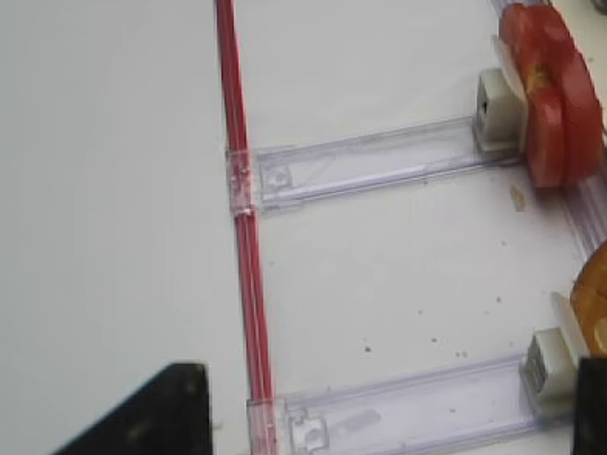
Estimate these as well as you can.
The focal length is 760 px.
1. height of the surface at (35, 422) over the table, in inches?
0.0 inches
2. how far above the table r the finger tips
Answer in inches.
8.1 inches
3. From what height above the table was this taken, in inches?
12.8 inches
